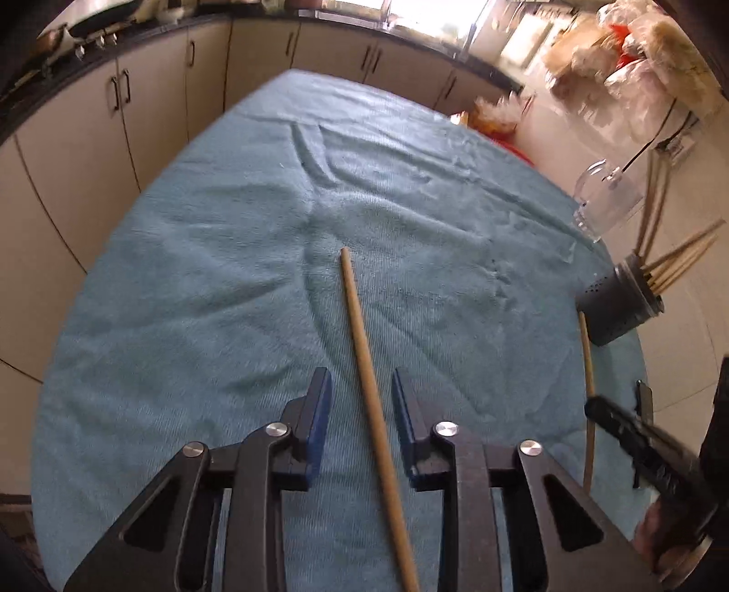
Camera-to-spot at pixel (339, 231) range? ~0.197 m.
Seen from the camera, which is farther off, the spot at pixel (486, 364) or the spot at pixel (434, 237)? The spot at pixel (434, 237).
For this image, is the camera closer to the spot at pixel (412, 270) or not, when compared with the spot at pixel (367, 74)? Yep.
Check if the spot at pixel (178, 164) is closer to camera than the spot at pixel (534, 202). Yep.
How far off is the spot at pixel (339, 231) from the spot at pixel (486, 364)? ~0.142 m.
